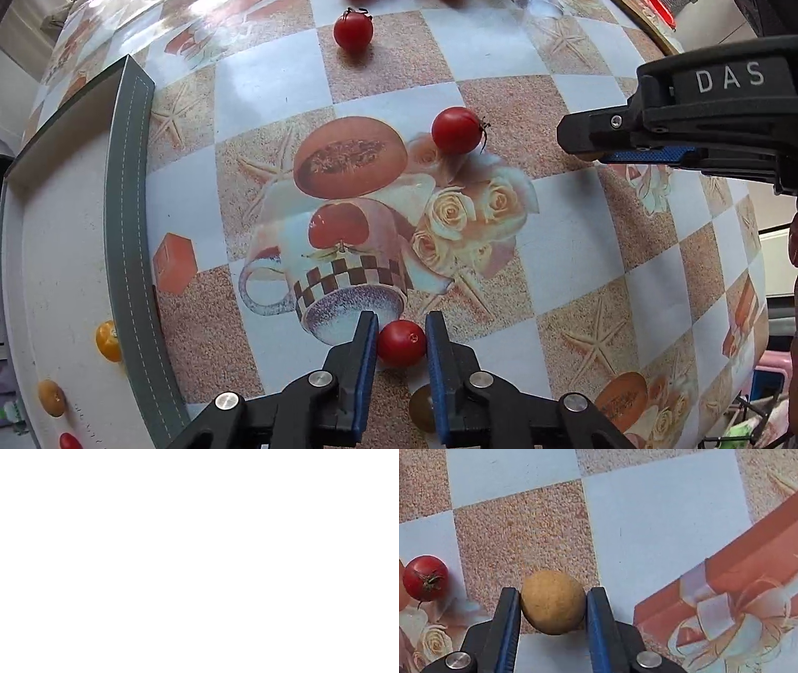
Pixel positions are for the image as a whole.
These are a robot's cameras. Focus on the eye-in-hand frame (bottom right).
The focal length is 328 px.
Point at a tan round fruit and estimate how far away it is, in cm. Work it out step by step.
Pixel: (553, 601)
Opposite edges: (553, 570), (553, 635)
Apparent span = 635 - 570 = 65 px
True span: about 2.4 cm
Depth = focal length * true span / apparent span = 328 * 2.4 / 65 = 12.1 cm
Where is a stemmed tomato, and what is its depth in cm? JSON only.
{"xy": [425, 578], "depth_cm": 14.4}
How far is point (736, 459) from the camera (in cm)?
11.6
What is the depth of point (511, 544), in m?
0.147
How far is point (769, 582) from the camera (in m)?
0.110
